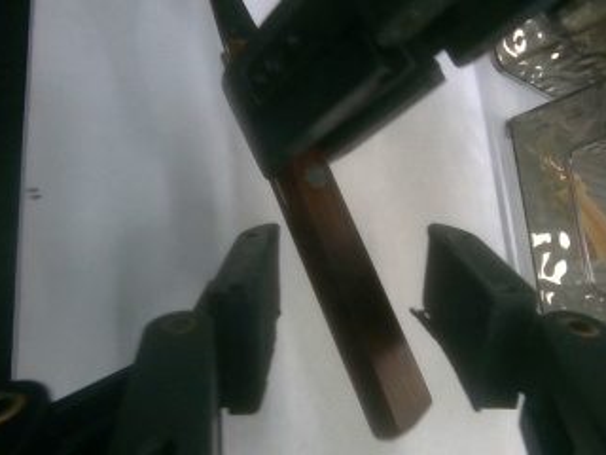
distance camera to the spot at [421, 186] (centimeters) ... 19.4
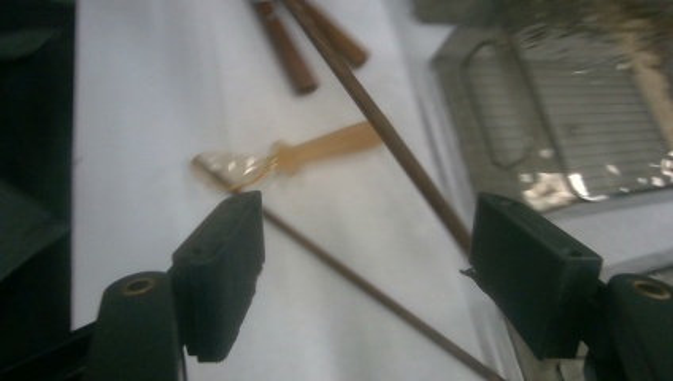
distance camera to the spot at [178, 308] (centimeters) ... 6.7
